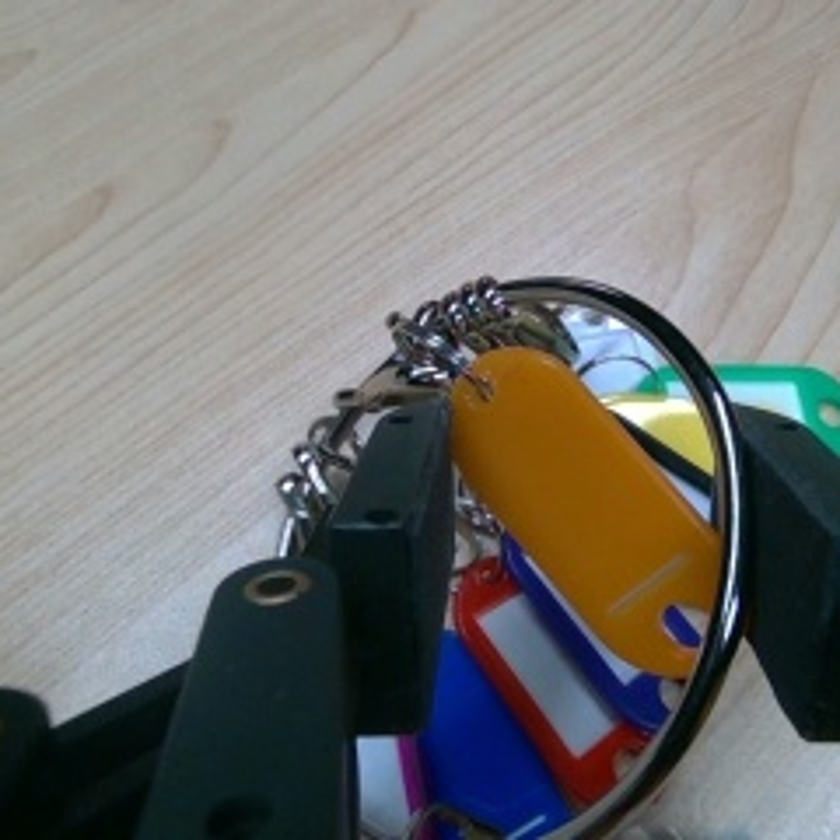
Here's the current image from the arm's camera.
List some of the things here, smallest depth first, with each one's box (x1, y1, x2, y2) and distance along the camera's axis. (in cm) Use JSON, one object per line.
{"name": "black plastic part", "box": [136, 560, 357, 840], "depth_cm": 6.0}
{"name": "black plastic part", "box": [322, 399, 455, 735], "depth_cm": 8.6}

